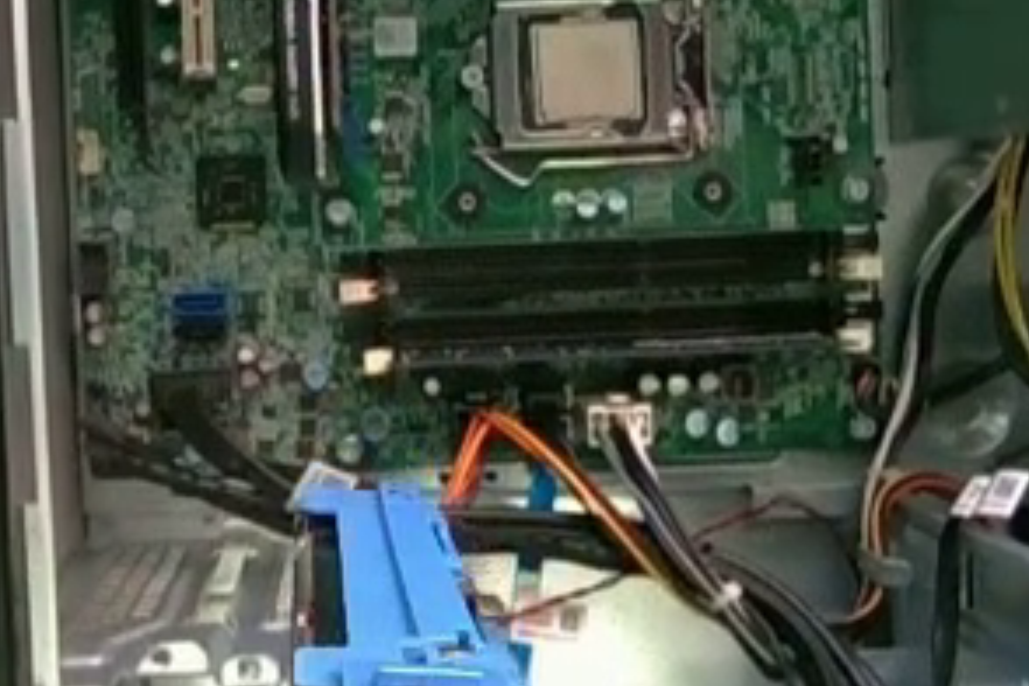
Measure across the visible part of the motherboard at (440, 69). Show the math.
True size ≈ 24.2 cm
Edge pixels: (70, 79), (868, 59)
Size in pixels = √((868 - 70)² + (79 - 59)²) = 798 px
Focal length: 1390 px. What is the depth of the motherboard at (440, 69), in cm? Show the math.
Distance from the camera = focal length · true size / size in pixels = 1390 · 24.2 / 798 = 42.2 cm
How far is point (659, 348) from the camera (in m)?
0.41
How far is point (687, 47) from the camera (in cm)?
41.7
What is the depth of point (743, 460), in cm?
43.2
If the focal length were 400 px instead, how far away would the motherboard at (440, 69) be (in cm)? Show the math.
Distance from the camera = focal length · true size / size in pixels = 400 · 24.2 / 798 = 12.1 cm
